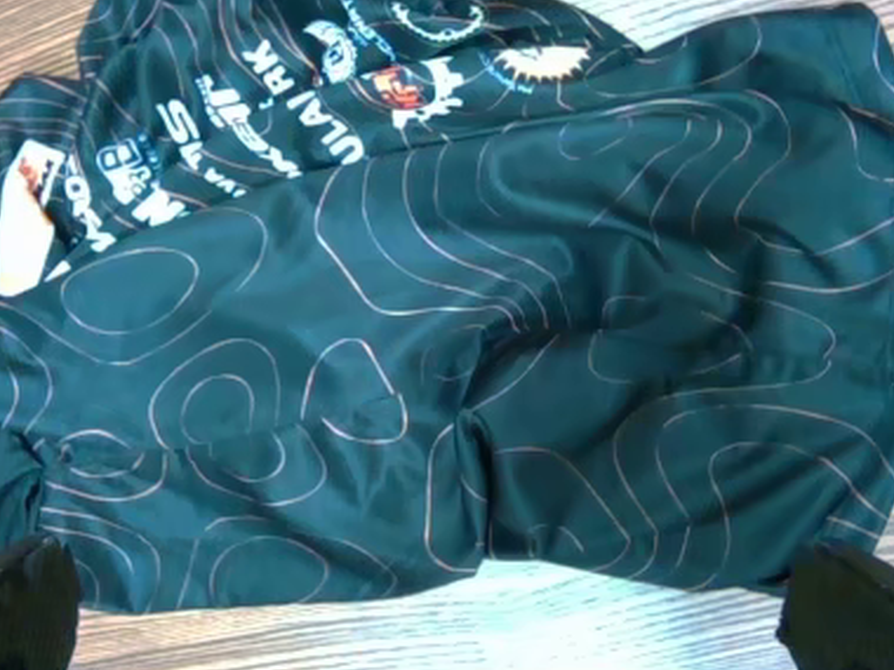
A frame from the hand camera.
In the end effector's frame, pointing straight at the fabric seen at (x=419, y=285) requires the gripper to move down.
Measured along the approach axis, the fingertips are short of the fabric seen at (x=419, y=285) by 23.2 cm.
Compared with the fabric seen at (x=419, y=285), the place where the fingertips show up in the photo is lower.
